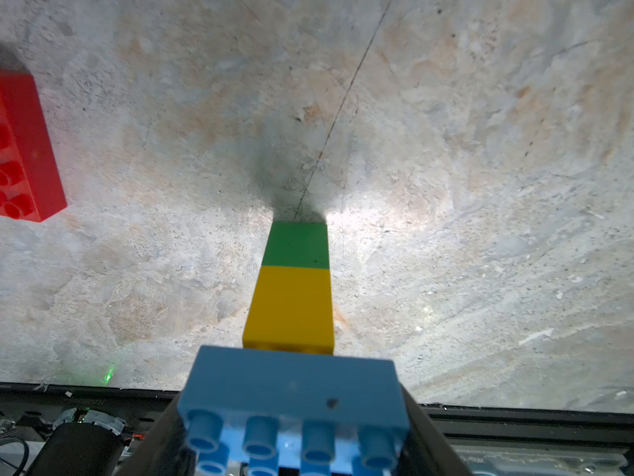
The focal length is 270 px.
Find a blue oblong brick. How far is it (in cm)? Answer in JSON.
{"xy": [292, 383], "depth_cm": 7.6}
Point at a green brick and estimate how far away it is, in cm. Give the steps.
Position in the image: (297, 245)
Edges: (267, 243), (328, 246)
Apparent size = √((328 − 267)² + (246 − 243)²) = 61 px
Physical size ≈ 3.0 cm
Distance from the camera = focal length × physical size ÷ apparent size = 270 × 3.0 ÷ 61 = 13.3 cm
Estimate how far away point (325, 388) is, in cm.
7.5
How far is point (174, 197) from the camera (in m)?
0.15
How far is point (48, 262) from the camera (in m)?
0.18
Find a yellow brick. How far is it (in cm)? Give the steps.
Position in the image: (289, 308)
Edges: (251, 306), (331, 311)
Apparent size = √((331 − 251)² + (311 − 306)²) = 80 px
Physical size ≈ 3.0 cm
Distance from the camera = focal length × physical size ÷ apparent size = 270 × 3.0 ÷ 80 = 10.1 cm
